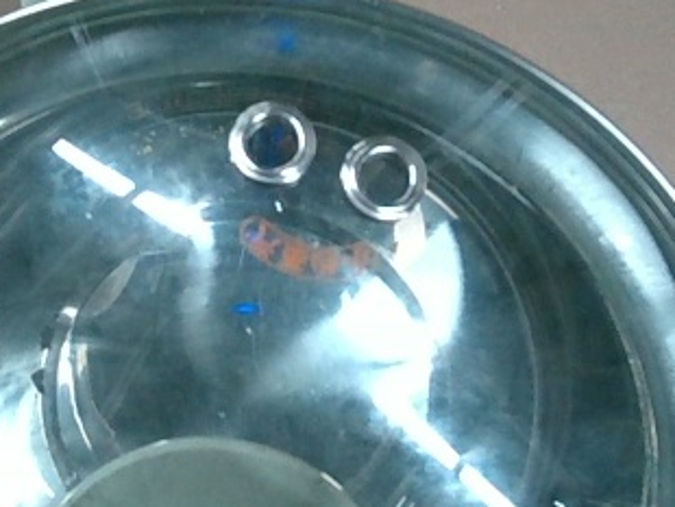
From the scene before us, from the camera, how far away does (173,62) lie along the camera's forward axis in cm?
17.6

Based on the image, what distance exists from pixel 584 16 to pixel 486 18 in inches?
1.31

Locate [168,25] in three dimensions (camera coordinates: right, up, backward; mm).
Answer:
(-34, 46, -171)

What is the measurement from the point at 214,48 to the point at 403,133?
0.047 m

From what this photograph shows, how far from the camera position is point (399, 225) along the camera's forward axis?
210mm

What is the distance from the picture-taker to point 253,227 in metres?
0.212

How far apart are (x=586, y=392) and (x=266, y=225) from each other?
90mm

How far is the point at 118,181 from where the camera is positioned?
20.6cm

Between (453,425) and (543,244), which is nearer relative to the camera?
(543,244)

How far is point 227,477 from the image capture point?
15.2 centimetres

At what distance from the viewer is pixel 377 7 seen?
179 millimetres

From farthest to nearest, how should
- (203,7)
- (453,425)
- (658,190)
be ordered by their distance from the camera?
(453,425), (658,190), (203,7)

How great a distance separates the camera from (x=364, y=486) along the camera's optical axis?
221 mm

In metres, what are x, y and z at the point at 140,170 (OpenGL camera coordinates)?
(-0.048, 0.020, -0.205)

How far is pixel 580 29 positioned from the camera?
302mm

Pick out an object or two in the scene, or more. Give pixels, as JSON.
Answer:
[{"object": "glass lid", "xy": [425, 338]}]

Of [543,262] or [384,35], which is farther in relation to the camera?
[543,262]

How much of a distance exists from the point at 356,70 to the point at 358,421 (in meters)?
0.090
